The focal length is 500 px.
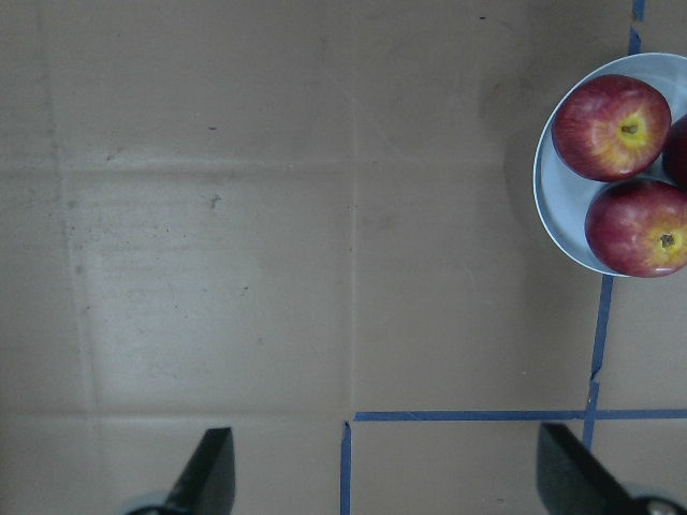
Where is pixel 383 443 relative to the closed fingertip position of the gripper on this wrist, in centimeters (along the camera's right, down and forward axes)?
(2.5, 12.1, 32.3)

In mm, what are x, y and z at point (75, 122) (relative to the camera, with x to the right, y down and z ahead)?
(-224, -114, 414)

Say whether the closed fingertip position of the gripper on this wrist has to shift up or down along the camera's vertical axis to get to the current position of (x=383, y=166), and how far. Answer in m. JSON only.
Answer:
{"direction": "up", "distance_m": 0.137}

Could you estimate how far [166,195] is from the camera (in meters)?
0.428

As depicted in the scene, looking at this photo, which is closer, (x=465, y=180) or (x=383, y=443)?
(x=465, y=180)

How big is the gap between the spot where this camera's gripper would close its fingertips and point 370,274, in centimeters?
28.9

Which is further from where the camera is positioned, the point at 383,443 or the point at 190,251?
the point at 383,443

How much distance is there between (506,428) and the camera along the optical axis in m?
0.482

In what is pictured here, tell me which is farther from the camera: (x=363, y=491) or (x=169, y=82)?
(x=363, y=491)

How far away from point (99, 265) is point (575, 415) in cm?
46.5

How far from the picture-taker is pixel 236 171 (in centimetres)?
42.4

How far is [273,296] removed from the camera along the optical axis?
1.473 feet

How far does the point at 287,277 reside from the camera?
44.5 centimetres

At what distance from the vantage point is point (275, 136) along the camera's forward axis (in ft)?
1.371

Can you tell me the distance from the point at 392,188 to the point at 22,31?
326 millimetres

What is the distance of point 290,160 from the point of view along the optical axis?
1.386 ft

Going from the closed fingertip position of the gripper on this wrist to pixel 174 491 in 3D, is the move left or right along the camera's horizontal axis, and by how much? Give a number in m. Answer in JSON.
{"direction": "left", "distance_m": 0.051}

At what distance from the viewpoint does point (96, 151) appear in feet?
1.374

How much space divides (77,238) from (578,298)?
17.69 inches

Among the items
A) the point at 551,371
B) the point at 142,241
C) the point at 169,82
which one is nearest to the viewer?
the point at 169,82

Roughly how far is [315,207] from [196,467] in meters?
0.325

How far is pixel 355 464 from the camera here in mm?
488

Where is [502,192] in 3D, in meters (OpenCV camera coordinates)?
(0.137, -0.058, 0.431)

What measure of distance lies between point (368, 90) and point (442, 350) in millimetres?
240

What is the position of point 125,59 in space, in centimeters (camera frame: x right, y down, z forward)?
(-17.8, -16.2, 40.3)

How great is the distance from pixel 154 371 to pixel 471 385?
11.73 inches

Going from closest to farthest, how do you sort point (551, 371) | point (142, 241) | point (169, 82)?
point (169, 82) → point (142, 241) → point (551, 371)
